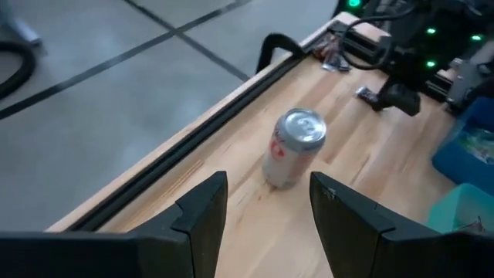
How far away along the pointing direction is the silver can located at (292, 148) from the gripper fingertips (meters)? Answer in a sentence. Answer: The forward offset of the silver can located at (292, 148) from the gripper's fingertips along the gripper's axis is 0.185 m.
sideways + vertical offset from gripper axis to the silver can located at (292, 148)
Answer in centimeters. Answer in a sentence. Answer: Move the gripper 4.2 cm to the right and 5.6 cm down.
